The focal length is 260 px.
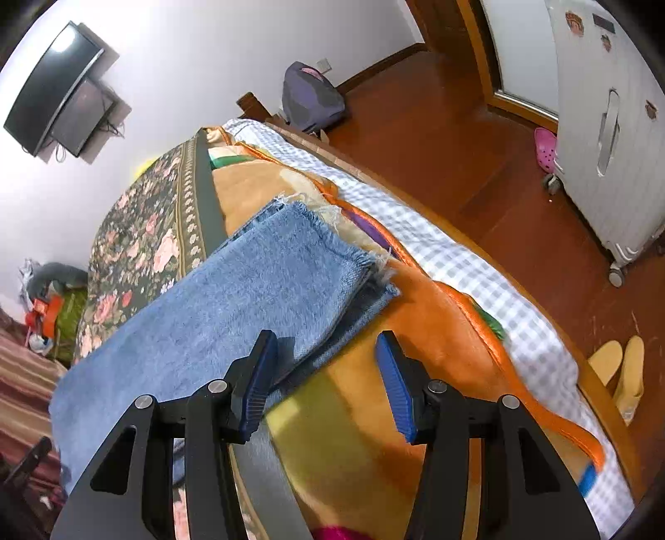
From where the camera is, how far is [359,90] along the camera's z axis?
1389 millimetres

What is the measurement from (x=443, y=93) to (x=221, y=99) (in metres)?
1.24

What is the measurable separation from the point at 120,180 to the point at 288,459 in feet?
5.58

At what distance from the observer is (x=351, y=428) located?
0.358 feet

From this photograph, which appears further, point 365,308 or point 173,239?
point 173,239

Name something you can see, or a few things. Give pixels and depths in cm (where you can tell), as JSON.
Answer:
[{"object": "orange blanket", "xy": [437, 332], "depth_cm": 13.2}, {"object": "frayed leg hems", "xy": [333, 266], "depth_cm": 14.8}, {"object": "backpack", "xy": [312, 100], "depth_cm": 113.4}, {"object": "white suitcase", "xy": [603, 125]}]

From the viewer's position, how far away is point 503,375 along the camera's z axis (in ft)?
0.38

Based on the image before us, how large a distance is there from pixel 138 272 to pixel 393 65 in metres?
2.04

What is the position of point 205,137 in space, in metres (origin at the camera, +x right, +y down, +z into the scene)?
(-0.287, -0.330, 0.500)

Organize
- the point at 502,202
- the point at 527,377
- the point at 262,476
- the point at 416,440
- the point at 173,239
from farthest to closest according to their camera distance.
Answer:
the point at 502,202 → the point at 173,239 → the point at 527,377 → the point at 262,476 → the point at 416,440

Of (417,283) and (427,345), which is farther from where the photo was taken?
(417,283)

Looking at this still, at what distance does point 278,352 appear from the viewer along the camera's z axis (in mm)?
132

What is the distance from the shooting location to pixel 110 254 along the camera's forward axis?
1.776 feet

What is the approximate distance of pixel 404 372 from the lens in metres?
0.09

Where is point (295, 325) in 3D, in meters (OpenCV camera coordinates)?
(-0.017, 0.027, 0.138)

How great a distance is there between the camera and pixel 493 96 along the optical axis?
0.72 meters

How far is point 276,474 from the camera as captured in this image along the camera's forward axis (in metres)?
0.10

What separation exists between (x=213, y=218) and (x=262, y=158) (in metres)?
0.18
